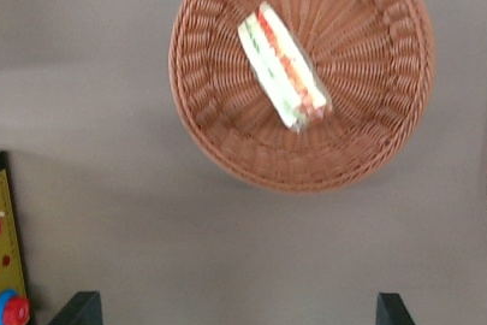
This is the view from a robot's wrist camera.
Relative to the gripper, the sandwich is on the right.
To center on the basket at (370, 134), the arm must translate right.
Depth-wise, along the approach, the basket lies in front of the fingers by 407 mm.
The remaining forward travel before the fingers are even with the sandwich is 333 mm.
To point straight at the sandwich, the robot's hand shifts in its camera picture up.
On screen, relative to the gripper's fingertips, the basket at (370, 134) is higher.
